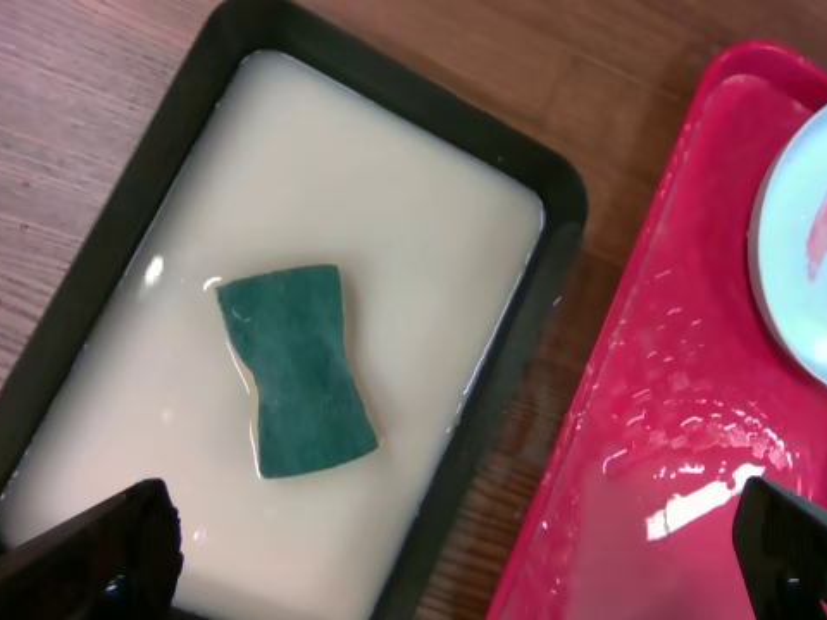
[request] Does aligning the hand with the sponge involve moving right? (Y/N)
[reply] N
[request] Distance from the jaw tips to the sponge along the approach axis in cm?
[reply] 14 cm
